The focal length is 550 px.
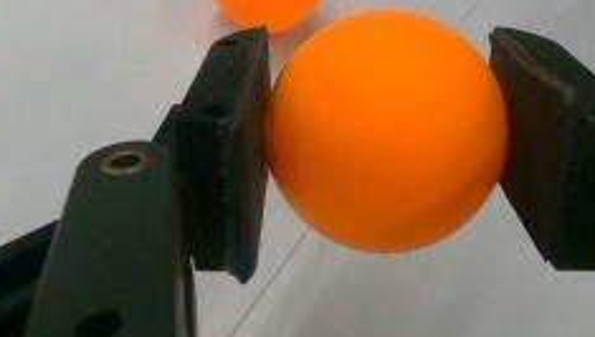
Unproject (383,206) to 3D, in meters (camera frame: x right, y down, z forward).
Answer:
(0.012, 0.005, 0.075)

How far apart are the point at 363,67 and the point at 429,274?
0.108 meters

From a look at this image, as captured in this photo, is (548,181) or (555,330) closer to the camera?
(548,181)

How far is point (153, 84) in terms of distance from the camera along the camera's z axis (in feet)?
0.628

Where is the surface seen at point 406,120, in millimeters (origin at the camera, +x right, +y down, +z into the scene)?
(14, -6, 71)

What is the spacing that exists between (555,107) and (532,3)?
0.189 meters

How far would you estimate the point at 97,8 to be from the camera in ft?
0.673

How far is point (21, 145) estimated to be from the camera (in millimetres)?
176

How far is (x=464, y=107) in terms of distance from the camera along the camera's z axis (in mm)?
73

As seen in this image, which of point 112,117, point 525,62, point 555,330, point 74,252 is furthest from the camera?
point 112,117

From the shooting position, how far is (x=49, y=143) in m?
0.177

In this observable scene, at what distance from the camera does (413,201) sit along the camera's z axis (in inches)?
2.91

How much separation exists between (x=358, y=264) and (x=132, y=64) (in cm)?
10.3

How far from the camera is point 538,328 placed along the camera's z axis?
0.531ft

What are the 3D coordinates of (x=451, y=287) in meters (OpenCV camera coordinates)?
(0.047, 0.036, 0.166)

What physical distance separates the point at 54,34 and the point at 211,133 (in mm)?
152

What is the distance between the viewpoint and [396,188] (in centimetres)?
7.3

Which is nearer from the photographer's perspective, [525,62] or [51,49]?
[525,62]

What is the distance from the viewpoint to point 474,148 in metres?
0.073

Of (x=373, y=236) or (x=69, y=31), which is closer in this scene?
(x=373, y=236)

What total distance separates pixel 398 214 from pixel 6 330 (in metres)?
0.048

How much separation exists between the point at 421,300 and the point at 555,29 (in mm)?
139

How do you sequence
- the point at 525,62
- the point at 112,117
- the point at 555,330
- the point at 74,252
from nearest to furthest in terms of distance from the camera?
the point at 74,252 < the point at 525,62 < the point at 555,330 < the point at 112,117
